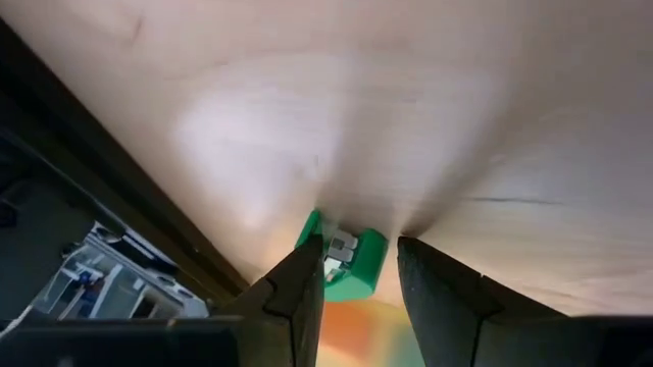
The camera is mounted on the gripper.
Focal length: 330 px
1. Is the surface at (275, 152) at less than 2 in from the camera?
No.
2. Tell me how far into the scene the surface at (502, 41) sits, measured from the camera.
~1.8 in.
3. What's the depth to the surface at (99, 21)?
~2.7 in.
